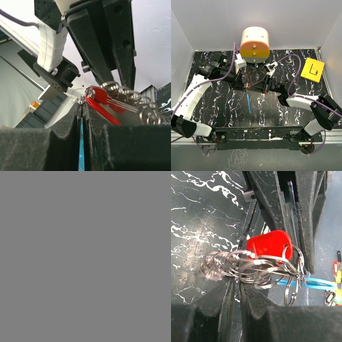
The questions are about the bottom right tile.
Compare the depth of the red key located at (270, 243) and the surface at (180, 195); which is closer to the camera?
The red key located at (270, 243).
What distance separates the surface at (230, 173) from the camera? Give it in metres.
0.456 m.
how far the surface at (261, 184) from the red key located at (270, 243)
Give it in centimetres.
3.8 cm.
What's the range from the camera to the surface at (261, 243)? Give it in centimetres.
11.6 cm.
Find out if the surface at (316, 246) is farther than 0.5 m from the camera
Yes.
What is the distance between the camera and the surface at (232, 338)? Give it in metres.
0.443 m.
